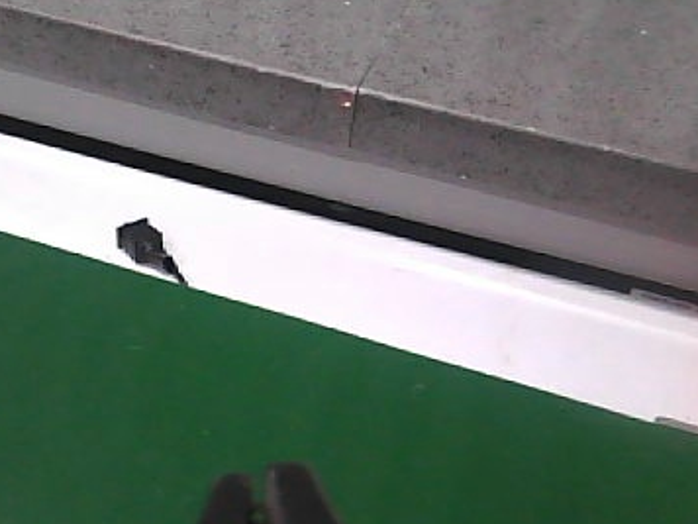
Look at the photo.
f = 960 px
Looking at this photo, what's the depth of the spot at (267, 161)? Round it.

60 cm.

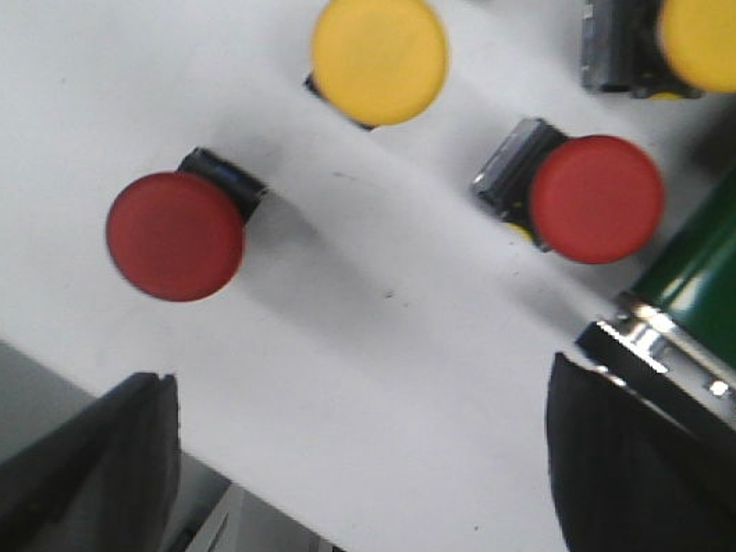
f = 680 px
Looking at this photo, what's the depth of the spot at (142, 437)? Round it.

10 cm.

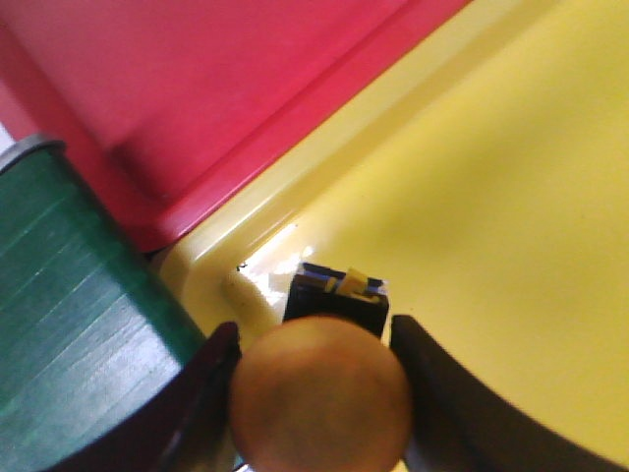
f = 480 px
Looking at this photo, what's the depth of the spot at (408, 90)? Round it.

22 cm.

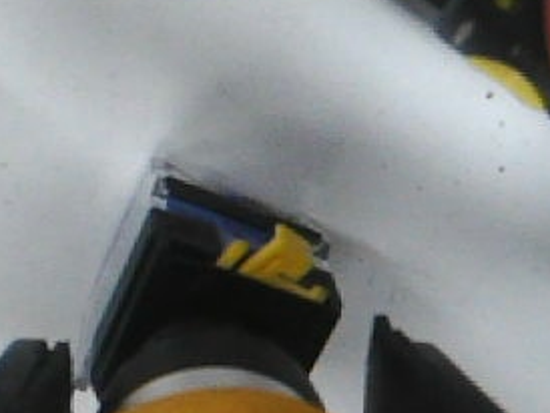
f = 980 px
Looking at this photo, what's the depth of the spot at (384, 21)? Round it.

16 cm.

